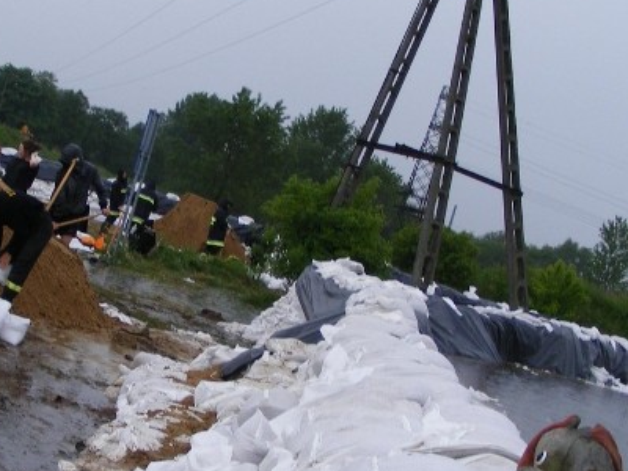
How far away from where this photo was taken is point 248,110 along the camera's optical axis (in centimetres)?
4474

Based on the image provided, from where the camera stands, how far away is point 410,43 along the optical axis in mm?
24319

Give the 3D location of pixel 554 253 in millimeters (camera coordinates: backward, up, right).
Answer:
(-78043, -1116, 14247)

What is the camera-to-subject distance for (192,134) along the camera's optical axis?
46.5 metres

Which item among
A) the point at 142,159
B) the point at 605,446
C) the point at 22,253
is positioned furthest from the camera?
the point at 142,159

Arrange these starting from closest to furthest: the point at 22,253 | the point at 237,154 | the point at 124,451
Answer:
the point at 124,451
the point at 22,253
the point at 237,154

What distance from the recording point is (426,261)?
22.5 meters

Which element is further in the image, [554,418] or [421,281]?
[421,281]

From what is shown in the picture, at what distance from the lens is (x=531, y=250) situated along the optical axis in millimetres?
71667

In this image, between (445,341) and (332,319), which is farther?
(445,341)

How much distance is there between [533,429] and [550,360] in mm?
10569

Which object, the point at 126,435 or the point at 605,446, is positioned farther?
the point at 126,435

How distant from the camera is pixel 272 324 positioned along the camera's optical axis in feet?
50.9

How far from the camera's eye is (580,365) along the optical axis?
22472 millimetres

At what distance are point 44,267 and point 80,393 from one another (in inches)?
104

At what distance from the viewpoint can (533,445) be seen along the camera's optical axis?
301 cm

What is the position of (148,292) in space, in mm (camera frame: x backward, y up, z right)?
(-16589, -743, -2153)

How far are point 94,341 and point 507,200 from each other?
46.5 ft

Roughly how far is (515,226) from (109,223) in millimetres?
7704

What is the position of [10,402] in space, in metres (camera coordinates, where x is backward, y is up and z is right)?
(-7.61, -1.01, -1.84)

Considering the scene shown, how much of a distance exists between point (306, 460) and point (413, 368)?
183cm

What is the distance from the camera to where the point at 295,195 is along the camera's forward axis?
21850 millimetres

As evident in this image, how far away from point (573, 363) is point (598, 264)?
2677 cm
